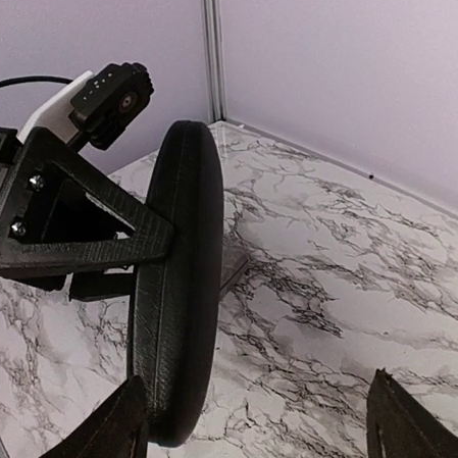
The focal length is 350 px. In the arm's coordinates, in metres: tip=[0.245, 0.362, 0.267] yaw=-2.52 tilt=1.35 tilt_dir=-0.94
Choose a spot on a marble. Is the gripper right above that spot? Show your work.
Marble: pixel (365, 282)
Where the gripper would land: below the image
Gap right in the image ≈ 0.141 m
Gap up in the image ≈ 0.258 m
Image right, in the arm's axes = (cos(yaw), sin(yaw)) = (cos(-2.52), sin(-2.52)) = (-0.813, -0.582)
Image up, in the arm's axes = (-sin(yaw), cos(yaw)) = (0.582, -0.813)
Move = gap right × image right + gap up × image up = 0.141 × (-0.813, -0.582) + 0.258 × (0.582, -0.813) = (0.036, -0.292) m
Goal = tip + move = (0.245, 0.362) + (0.036, -0.292) = (0.281, 0.070) m
Length of the move = √(0.036² + (-0.292)²) = 0.294 m
Lined up (within 0.02 m)? 0.294 ≥ 0.02, so no
